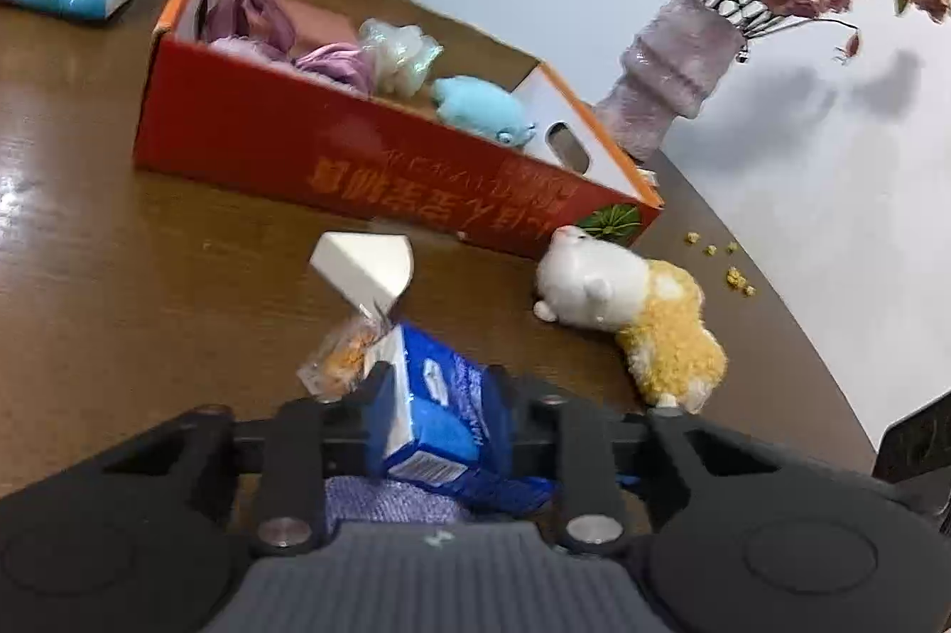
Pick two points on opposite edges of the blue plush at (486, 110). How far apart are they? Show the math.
Physical size ≈ 9.5 cm
Edges: (431, 90), (535, 128)
Size in pixels = √((535 − 431)² + (128 − 90)²) = 111 px
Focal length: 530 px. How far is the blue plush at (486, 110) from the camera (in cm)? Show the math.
Distance from the camera = focal length × physical size / size in pixels = 530 × 9.5 / 111 = 45.4 cm
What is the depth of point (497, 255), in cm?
32.7
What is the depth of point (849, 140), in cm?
59.7
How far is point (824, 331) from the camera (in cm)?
60.1
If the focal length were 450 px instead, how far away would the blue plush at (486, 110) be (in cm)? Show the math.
Distance from the camera = focal length × physical size / size in pixels = 450 × 9.5 / 111 = 38.5 cm
